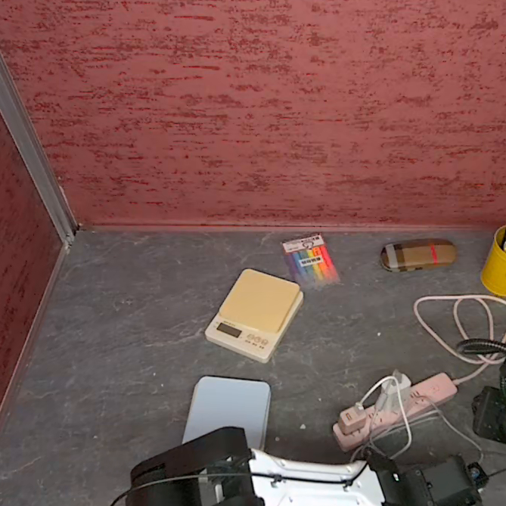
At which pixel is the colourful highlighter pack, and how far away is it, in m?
(310, 260), 1.157 m
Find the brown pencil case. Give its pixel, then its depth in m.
(400, 255), 1.148 m
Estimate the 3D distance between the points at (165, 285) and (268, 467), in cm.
70.0
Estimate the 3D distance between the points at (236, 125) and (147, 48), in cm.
20.5
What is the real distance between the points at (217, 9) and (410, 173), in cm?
49.2
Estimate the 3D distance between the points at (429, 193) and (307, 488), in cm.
81.0
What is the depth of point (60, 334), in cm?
105.9
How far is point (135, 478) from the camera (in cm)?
51.0
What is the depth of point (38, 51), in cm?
95.1
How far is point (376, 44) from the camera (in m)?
0.92
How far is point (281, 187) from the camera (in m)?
1.18
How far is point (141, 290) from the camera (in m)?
1.13
